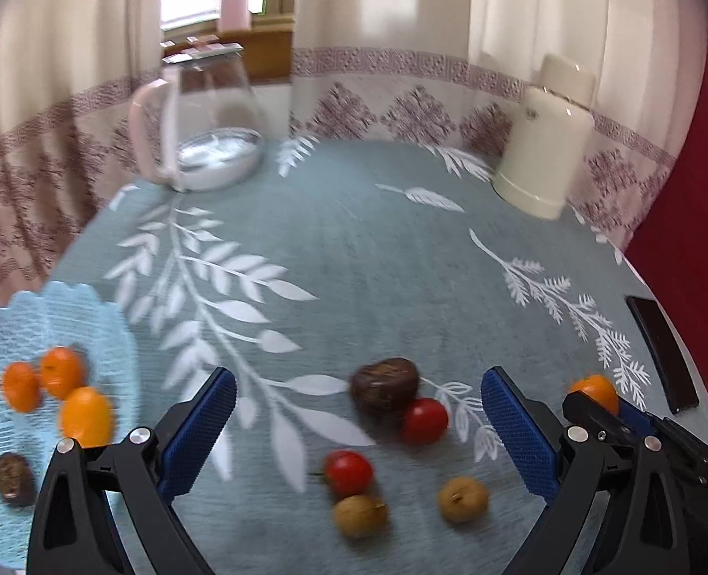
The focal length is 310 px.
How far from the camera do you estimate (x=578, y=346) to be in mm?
223

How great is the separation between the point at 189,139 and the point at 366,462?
1.351ft

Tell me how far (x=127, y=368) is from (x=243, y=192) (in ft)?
0.894

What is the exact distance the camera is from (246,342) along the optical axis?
20.9 centimetres

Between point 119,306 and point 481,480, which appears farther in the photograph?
point 119,306

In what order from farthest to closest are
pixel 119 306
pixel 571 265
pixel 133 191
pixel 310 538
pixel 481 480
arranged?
pixel 133 191 > pixel 571 265 > pixel 119 306 > pixel 481 480 > pixel 310 538

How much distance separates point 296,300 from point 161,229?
190mm

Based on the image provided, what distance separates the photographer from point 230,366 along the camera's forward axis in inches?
7.65

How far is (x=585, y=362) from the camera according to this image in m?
0.211

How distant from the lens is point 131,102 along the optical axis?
23.1cm

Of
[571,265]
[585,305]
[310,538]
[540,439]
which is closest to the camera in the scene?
[540,439]

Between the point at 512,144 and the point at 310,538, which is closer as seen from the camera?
the point at 310,538

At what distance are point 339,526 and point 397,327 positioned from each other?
5.87 inches

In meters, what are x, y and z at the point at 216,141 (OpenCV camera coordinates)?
(-0.208, -0.218, 0.392)

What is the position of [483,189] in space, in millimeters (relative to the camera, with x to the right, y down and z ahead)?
(199, -151, 427)

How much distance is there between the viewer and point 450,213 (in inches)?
13.80

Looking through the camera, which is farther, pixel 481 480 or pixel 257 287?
pixel 257 287

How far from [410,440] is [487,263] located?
20.2 centimetres

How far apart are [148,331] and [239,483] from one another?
0.139 meters

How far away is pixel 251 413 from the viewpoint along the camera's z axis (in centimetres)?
17.3

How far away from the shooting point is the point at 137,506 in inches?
1.57

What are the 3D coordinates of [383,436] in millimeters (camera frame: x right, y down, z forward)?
(18, 91, 171)

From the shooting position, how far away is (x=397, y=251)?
29.3cm
